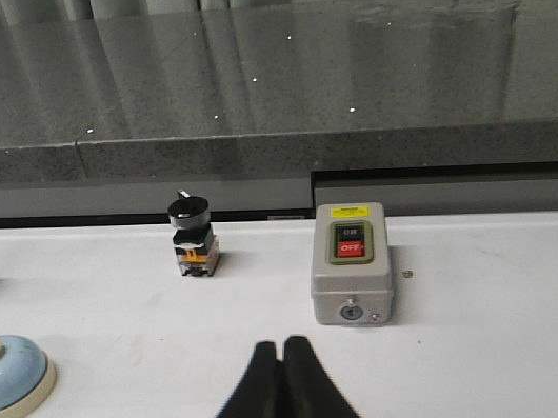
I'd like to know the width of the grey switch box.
The grey switch box: about 5.6 cm.
